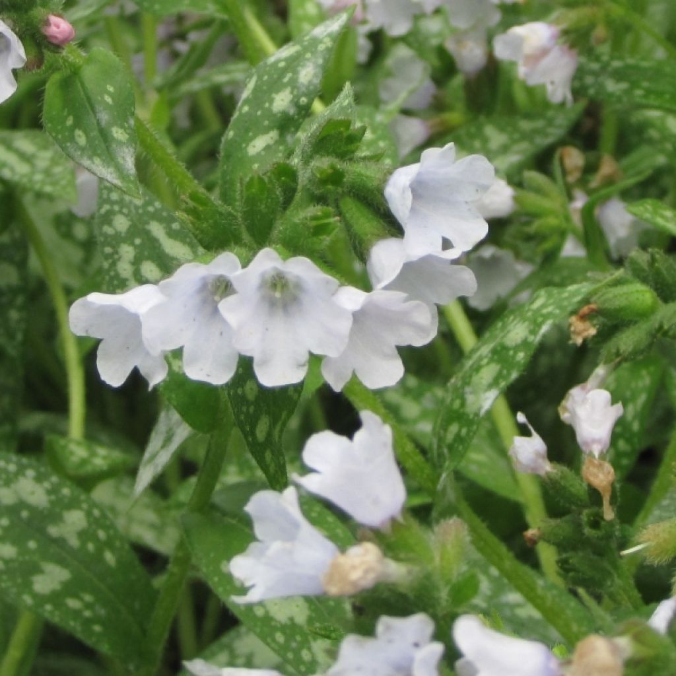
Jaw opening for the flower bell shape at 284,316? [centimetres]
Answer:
About 1.5 cm across.
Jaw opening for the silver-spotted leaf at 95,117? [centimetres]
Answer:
About 1.2 cm across.
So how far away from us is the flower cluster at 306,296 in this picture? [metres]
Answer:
About 0.195 m from the camera.
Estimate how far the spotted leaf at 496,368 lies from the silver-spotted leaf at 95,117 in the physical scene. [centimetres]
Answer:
Roughly 6.0 cm.
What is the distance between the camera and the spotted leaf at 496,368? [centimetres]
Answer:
It's about 21.8 cm away.
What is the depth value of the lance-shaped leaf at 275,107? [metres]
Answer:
It's about 0.226 m away.
